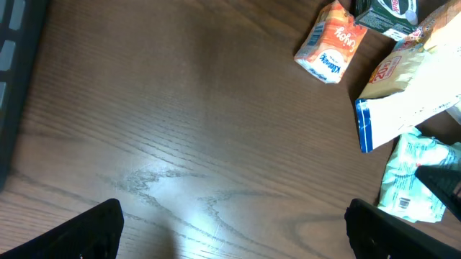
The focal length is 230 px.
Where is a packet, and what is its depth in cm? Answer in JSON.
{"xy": [325, 53], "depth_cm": 24.4}
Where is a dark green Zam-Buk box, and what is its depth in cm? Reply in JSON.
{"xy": [387, 16], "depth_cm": 23.8}
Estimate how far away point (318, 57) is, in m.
0.245
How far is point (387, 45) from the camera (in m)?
0.288
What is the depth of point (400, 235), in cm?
6.5
